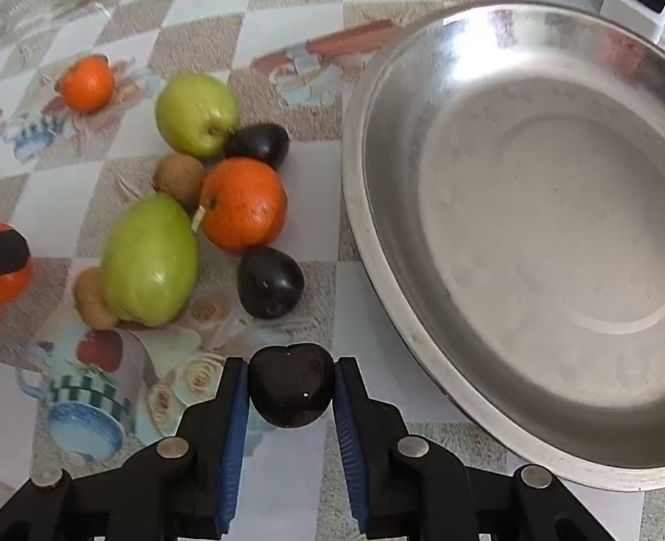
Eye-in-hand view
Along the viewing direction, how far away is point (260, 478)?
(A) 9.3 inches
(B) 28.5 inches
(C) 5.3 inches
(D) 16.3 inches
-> C
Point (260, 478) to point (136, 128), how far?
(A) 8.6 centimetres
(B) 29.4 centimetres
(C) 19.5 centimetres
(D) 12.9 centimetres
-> C
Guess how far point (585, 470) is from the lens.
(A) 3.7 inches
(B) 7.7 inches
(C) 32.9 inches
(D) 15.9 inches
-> A
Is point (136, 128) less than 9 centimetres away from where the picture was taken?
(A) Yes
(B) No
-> B
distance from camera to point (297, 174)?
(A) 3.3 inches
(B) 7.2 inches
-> B
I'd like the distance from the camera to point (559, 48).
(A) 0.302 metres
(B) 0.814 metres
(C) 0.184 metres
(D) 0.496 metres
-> C
